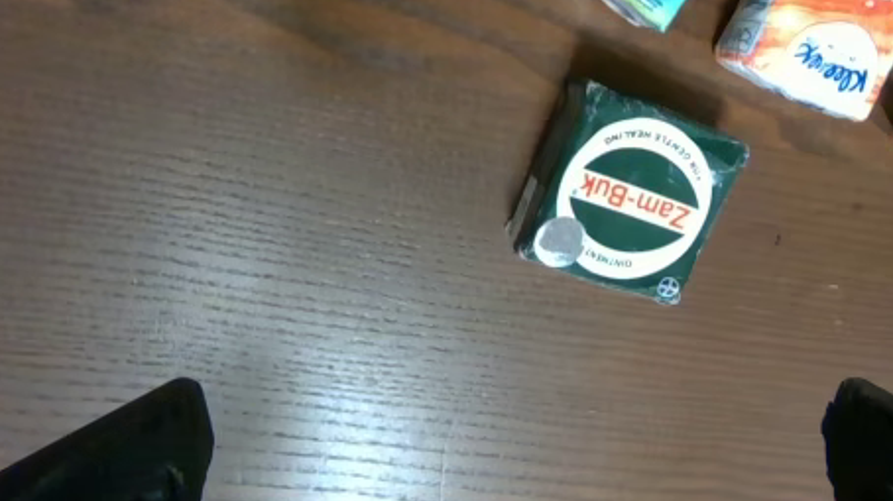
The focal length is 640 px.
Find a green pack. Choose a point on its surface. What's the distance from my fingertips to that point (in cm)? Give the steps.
Where the fingertips would meet: pixel (505, 418), depth ≈ 9.5 cm
Green pack: pixel (636, 169), depth ≈ 20.6 cm
Ahead = object depth - fingertip depth = 20.6 - 9.5 = 11.1 cm
Right of the fingertips ≈ 4.1 cm
Down from the fingertips ≈ -4.1 cm
Total distance = √(ahead² + right² + down²) = √(11.1² + 4.1² + (-4.1)²) = 12.5 cm
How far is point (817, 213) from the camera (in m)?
0.260
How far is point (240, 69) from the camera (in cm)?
19.7
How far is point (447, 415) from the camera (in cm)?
24.2
